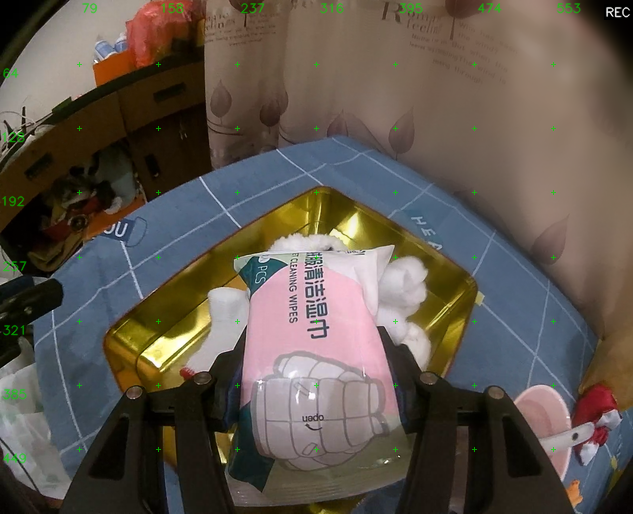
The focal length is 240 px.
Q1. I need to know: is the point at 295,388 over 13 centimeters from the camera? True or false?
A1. false

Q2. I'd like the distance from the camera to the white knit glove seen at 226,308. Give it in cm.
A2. 15.1 centimeters

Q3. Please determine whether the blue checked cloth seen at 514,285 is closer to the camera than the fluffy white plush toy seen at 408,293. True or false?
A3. false

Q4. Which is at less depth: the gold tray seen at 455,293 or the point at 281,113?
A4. the gold tray seen at 455,293

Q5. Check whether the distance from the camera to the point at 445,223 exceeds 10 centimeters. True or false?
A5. true

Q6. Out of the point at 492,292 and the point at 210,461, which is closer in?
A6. the point at 210,461

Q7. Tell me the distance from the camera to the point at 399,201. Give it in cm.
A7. 30.4 centimeters

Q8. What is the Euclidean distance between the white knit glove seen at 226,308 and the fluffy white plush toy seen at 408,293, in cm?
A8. 12.3 centimeters

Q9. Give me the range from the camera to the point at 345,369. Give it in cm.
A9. 7.6 centimeters

